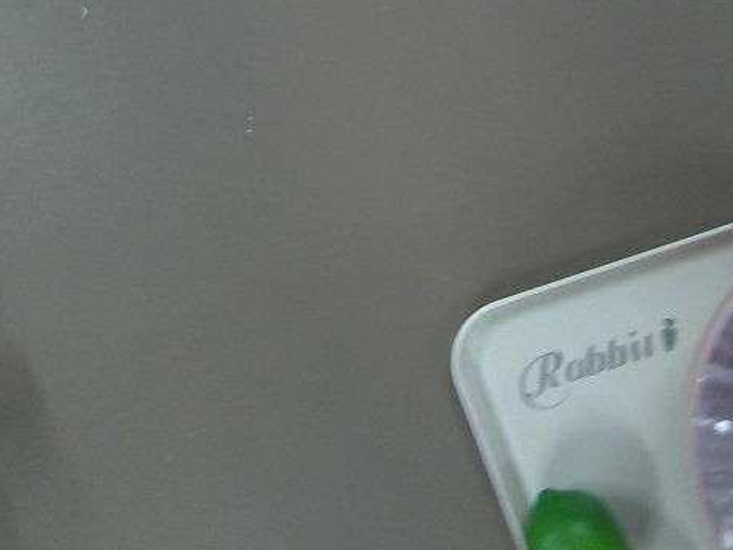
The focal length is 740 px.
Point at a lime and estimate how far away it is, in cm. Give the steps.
Pixel: (573, 534)
Opposite edges: (524, 531), (619, 531)
Size in the image = 619 - 524 = 95 px
Actual size ~ 4.4 cm
Distance from the camera = focal length * actual size / size in the image = 740 * 4.4 / 95 = 34.3 cm
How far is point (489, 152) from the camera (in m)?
0.396
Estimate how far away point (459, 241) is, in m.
0.397
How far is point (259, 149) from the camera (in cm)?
41.6
